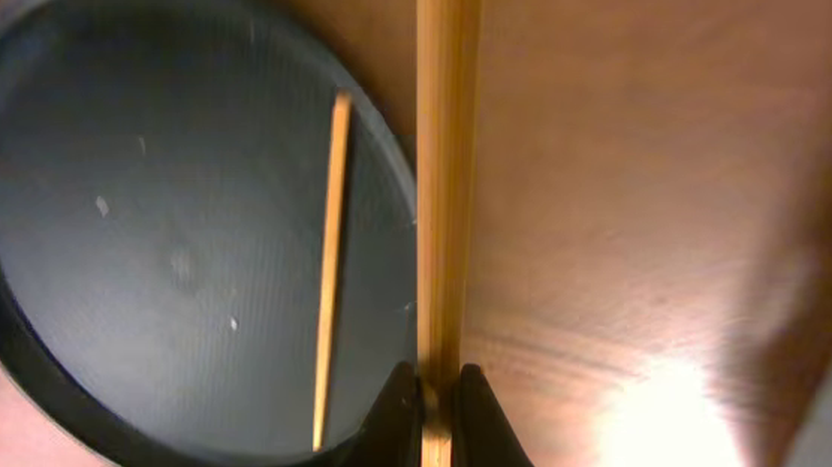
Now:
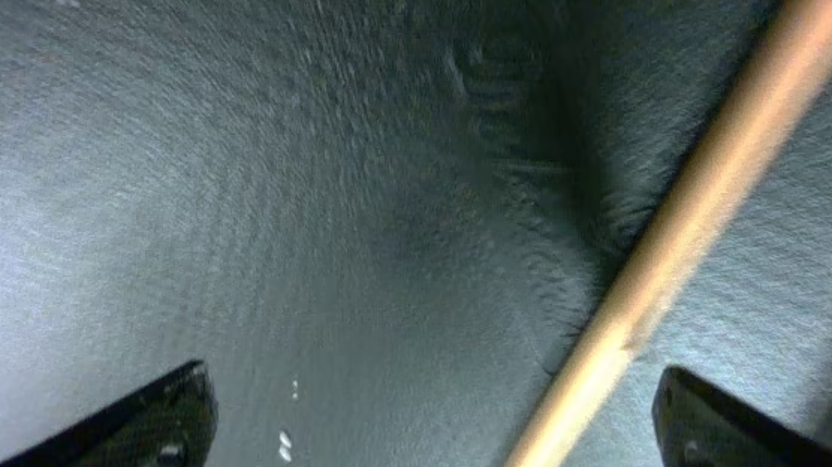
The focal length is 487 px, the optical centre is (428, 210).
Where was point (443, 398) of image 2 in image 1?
[296, 284]
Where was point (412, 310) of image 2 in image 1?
[275, 243]
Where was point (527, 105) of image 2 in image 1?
[290, 156]
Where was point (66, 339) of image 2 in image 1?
[150, 284]
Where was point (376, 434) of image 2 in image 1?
[275, 311]
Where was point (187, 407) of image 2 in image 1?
on the gripper
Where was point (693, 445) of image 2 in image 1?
on the gripper
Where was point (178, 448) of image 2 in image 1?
on the gripper
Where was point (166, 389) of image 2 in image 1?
on the gripper
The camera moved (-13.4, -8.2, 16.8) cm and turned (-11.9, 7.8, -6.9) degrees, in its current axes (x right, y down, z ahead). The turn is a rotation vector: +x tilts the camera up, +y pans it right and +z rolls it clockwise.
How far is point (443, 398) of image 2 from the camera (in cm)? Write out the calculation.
Same point in image 1: (296, 284)
Lens distortion: small
Without the rotation = (296, 284) rotated by (11.9, -7.8, 6.9) degrees = (221, 162)
Shift in y = 162 - 398 = -236 px
Pixels from centre = 162 - 210 = -48 px
Depth = (focal length * move down - pixels from centre * move ahead) / shift = (487 * (-8.2) - (-48) * 16.8) / (-236) = (-3993.4 - (-806.4)) / (-236) = -3187 / (-236) = 13.5 cm
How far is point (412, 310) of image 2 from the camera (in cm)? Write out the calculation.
Same point in image 1: (275, 243)
Lens distortion: small
Without the rotation = (275, 243) rotated by (11.9, -7.8, 6.9) degrees = (199, 116)
Shift in x = 199 - 412 = -213 px
Pixels from centre = 199 - 428 = -229 px
Depth = (focal length * move right - pixels from centre * move ahead) / shift = (487 * (-13.4) - (-229) * 16.8) / (-213) = (-6525.8 - (-3847.2)) / (-213) = -2678.6 / (-213) = 12.6 cm
